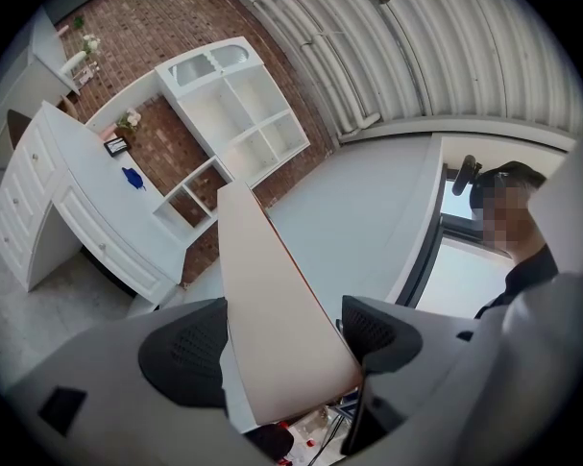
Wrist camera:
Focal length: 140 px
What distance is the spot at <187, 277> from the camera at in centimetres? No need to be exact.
103 cm
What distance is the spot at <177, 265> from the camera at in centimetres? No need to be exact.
52 cm
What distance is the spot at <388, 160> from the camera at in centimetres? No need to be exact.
90 cm
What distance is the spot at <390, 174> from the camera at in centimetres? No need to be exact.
79 cm
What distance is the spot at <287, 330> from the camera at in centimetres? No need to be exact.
7 cm
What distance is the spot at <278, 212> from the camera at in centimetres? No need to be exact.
114 cm
